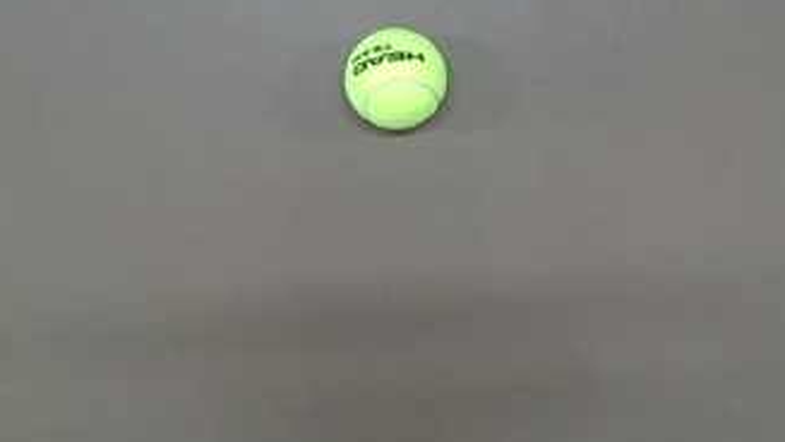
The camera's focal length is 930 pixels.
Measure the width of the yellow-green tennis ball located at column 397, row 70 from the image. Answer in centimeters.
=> 6.5 centimeters.
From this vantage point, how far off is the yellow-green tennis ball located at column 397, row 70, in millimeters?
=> 586 millimeters.
